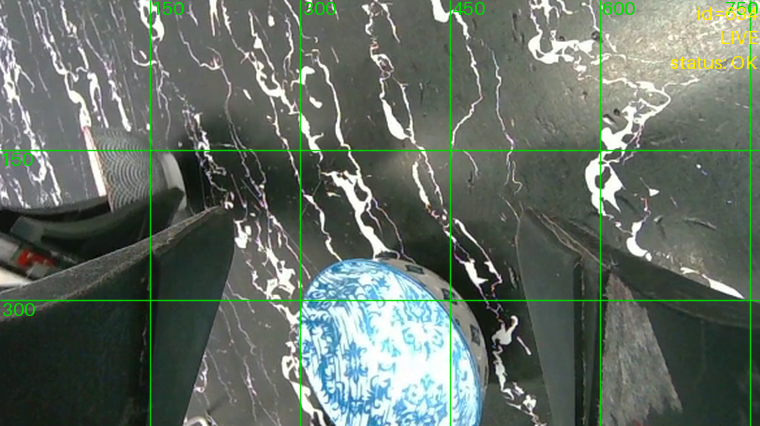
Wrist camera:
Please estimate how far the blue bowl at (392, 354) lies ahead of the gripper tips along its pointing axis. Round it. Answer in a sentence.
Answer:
Along where the gripper points, the separation between its tips and the blue bowl at (392, 354) is 3 cm.
